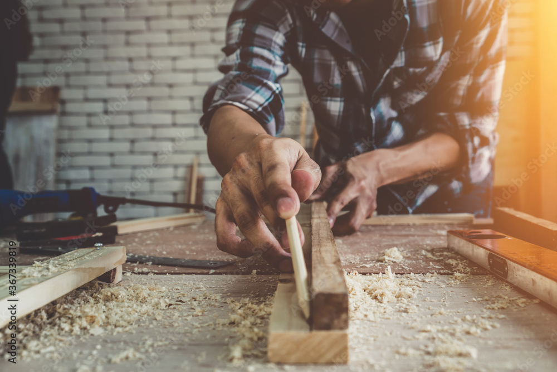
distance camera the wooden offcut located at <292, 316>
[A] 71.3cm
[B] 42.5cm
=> [B]
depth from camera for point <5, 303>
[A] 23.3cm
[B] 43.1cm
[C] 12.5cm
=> [B]
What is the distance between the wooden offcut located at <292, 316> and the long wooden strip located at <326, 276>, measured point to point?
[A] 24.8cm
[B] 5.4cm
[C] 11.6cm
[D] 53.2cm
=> [B]
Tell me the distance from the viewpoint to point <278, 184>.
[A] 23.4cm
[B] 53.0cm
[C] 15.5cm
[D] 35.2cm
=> [B]
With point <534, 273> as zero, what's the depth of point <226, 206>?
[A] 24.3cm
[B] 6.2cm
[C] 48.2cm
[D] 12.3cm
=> [D]
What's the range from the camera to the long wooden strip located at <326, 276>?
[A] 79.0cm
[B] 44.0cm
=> [B]
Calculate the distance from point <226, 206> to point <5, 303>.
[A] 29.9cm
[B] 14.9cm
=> [A]
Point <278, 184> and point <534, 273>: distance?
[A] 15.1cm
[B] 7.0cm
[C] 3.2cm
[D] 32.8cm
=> [D]
